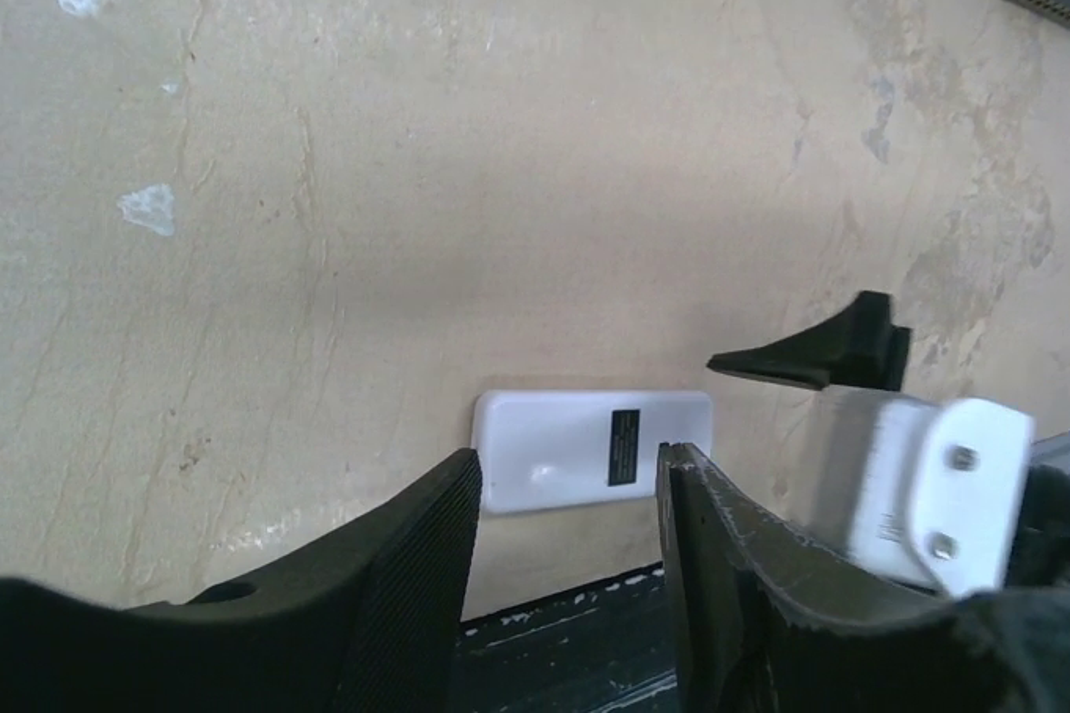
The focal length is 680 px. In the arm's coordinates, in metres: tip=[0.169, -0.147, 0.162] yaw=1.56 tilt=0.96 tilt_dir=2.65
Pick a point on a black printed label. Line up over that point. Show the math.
Black printed label: at (624, 449)
Spot straight below the gripper: (380, 390)
Offset right in the image ≈ 0.111 m
Offset up in the image ≈ -0.033 m
Image right, in the arm's axes = (cos(yaw), sin(yaw)) = (cos(1.56), sin(1.56)) = (0.011, 1.000)
Image up, in the arm's axes = (-sin(yaw), cos(yaw)) = (-1.000, 0.011)
Move = offset right × image right + offset up × image up = 0.111 × (0.011, 1.000) + (-0.033) × (-1.000, 0.011) = (0.034, 0.111) m
New position = tip + move = (0.169, -0.147) + (0.034, 0.111) = (0.203, -0.036) m
Distance to move = √(0.034² + 0.111²) = 0.116 m
Lined up before moving (within 0.02 m)? 0.116 ≥ 0.02, so no
